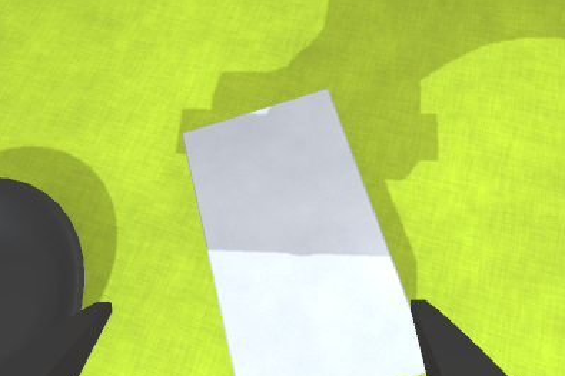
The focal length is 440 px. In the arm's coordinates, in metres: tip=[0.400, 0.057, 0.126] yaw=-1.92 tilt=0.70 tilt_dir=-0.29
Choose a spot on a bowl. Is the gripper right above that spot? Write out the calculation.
Bowl: at (7, 272)
Where the gripper would land if lowered vertically: (276, 306)
Error right in the picture ≈ -0.156 m
Error up in the picture ≈ 0.019 m
Picture right, in the arm's axes = (cos(yaw), sin(yaw)) = (cos(-1.92), sin(-1.92)) = (-0.342, -0.940)
Picture up, in the arm's axes = (-sin(yaw), cos(yaw)) = (0.940, -0.342)
Move = error right × picture right + error up × picture up = -0.156 × (-0.342, -0.940) + 0.019 × (0.940, -0.342) = (0.071, 0.140) m
Goal = tip + move = (0.400, 0.057) + (0.071, 0.140) = (0.471, 0.197) m
Length of the move = √(0.071² + 0.140²) = 0.157 m
Lined up (within 0.02 m)? 0.157 ≥ 0.02, so no
